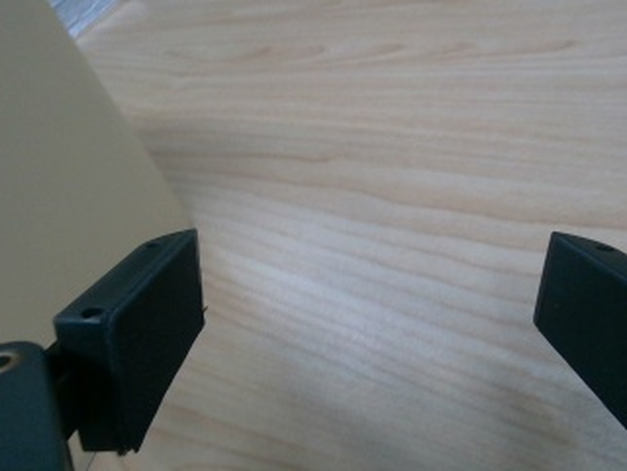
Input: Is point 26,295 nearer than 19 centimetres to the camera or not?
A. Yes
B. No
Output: A
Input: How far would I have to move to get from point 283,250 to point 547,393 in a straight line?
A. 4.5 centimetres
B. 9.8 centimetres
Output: B
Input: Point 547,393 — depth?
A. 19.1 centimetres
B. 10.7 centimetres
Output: B
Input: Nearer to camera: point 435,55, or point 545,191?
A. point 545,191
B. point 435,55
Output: A
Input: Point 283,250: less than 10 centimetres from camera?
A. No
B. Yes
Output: A
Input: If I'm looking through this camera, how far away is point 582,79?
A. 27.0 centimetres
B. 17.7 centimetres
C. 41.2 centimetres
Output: B
